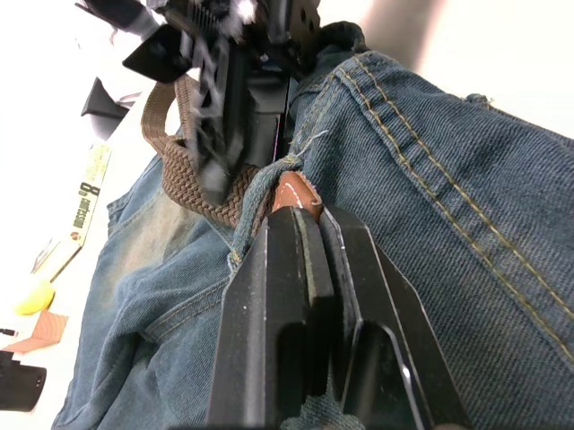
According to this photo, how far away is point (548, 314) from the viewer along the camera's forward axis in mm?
80

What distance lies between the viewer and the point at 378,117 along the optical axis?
0.121m

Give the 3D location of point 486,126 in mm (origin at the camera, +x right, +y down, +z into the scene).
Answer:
(60, -26, 105)

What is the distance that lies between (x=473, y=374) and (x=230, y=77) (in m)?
0.142

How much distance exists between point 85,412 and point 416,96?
26.7cm

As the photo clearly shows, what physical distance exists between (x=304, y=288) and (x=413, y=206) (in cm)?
6.1

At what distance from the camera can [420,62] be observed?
0.551 feet

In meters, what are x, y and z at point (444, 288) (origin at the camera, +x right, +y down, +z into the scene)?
(0.043, 0.020, 0.096)

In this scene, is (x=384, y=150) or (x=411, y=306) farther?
(x=384, y=150)

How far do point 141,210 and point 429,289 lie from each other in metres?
0.328

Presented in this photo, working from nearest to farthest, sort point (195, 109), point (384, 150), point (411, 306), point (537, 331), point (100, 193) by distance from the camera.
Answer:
1. point (411, 306)
2. point (537, 331)
3. point (384, 150)
4. point (195, 109)
5. point (100, 193)

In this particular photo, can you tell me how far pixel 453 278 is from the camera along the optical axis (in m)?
0.096

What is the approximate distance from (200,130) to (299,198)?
78 mm

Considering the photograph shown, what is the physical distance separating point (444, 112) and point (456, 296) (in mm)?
60

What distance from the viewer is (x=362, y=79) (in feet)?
0.424

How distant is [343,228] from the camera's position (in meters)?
0.075

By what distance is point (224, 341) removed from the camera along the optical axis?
57 mm

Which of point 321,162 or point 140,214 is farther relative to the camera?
point 140,214

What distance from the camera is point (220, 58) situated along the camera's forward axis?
15.6 centimetres

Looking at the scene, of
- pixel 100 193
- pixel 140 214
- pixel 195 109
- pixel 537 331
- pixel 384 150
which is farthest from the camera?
pixel 100 193

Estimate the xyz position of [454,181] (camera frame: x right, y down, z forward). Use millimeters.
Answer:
(50, -10, 104)

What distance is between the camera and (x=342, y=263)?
6.7 centimetres

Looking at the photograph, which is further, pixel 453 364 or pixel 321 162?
pixel 321 162
